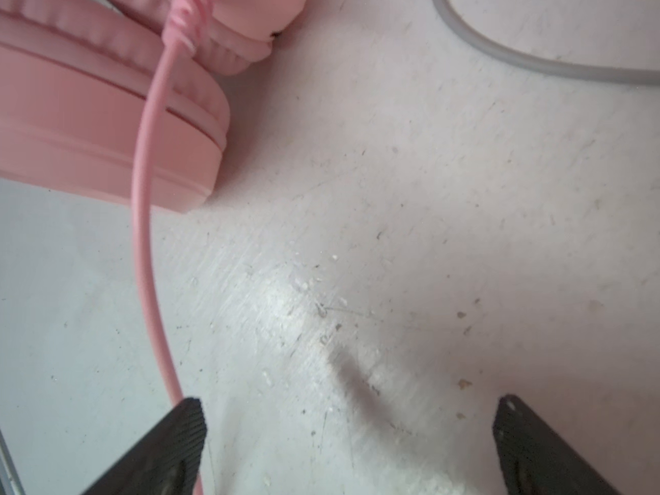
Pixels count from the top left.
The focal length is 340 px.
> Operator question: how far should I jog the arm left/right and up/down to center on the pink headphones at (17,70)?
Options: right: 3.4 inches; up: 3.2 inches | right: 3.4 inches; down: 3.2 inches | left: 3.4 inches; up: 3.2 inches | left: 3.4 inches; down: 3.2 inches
left: 3.4 inches; up: 3.2 inches
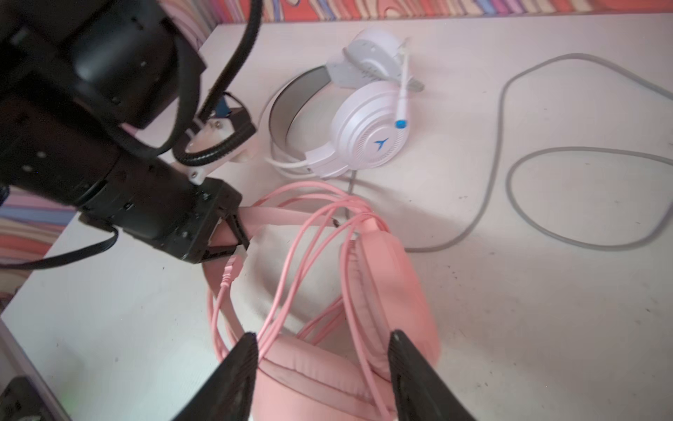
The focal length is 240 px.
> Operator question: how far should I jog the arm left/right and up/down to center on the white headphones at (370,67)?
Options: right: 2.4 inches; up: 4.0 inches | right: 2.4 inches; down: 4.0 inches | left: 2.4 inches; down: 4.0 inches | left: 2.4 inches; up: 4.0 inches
right: 2.4 inches; up: 4.0 inches
